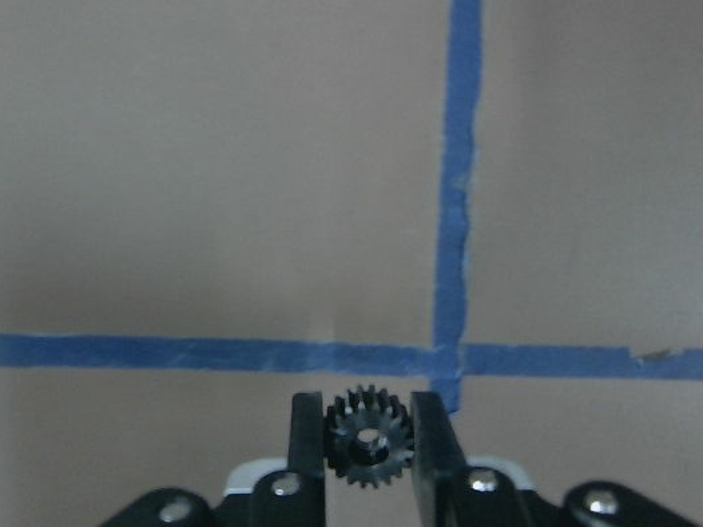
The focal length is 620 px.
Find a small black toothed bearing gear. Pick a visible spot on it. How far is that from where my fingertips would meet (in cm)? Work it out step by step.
Where the fingertips would meet: at (365, 430), depth ≈ 16.0 cm
Small black toothed bearing gear: at (369, 426), depth ≈ 14.1 cm
Ahead = object depth − fingertip depth = 14.1 − 16.0 = -1.9 cm
Right of the fingertips ≈ -0.1 cm
Down from the fingertips ≈ -0.8 cm
Distance = √(ahead² + right² + down²) = √((-1.9)² + (-0.1)² + (-0.8)²) = 2.1 cm
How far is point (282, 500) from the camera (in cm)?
10.8
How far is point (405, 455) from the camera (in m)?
0.131
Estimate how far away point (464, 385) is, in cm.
18.4
